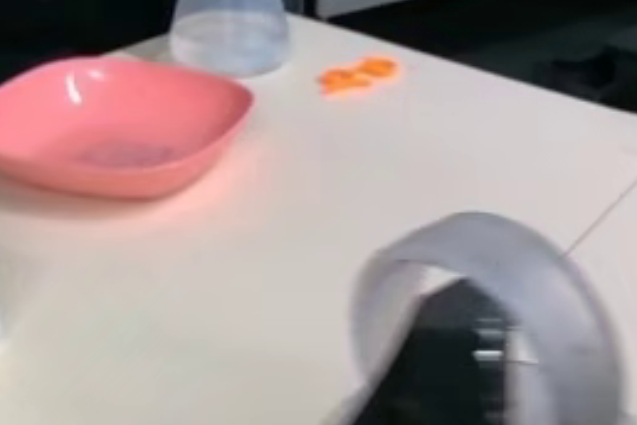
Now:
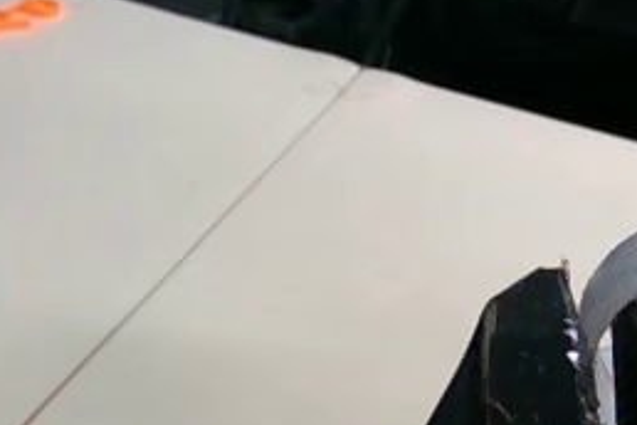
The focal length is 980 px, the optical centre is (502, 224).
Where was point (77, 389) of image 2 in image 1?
out of view
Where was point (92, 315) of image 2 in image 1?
hidden
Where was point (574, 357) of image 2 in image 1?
on the gripper
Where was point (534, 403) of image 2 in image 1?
on the gripper
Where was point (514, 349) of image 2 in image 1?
on the gripper
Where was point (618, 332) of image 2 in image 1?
on the gripper
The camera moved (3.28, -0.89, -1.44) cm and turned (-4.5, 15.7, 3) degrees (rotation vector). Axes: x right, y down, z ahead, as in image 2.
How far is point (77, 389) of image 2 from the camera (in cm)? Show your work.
Match in image 1: out of view, so can't triangulate
Estimated depth ≈ 40.1 cm
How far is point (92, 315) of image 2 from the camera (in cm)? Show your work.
Match in image 1: hidden, so can't triangulate
Estimated depth ≈ 44.1 cm
